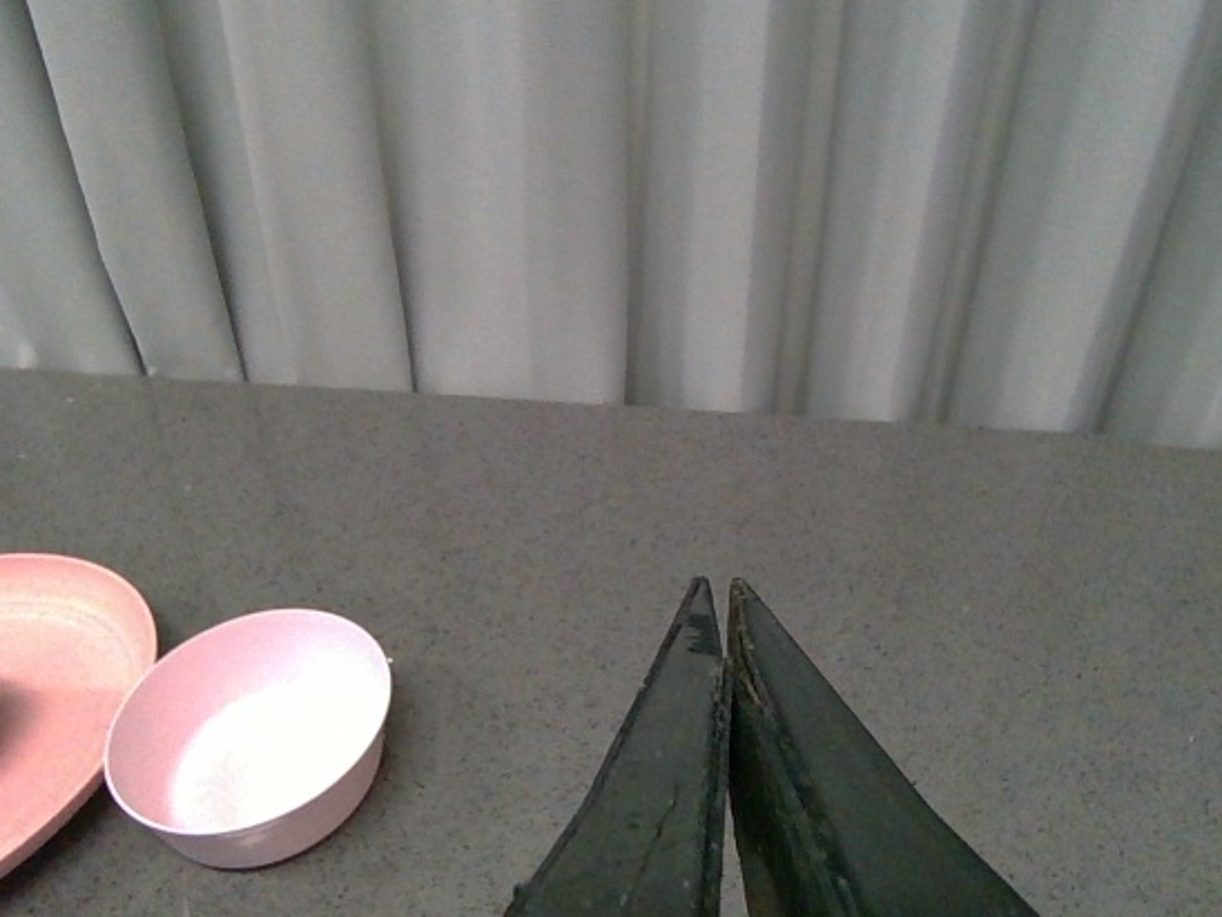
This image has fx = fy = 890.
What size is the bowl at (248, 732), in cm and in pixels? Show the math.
Physical size: about 11.8 cm
Edge pixels: (174, 846), (340, 616)
Size in the image = sqrt((340 - 174)^2 + (846 - 616)^2) = 284 px
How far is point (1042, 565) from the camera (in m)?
0.537
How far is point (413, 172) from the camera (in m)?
0.633
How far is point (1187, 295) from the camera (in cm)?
64.4
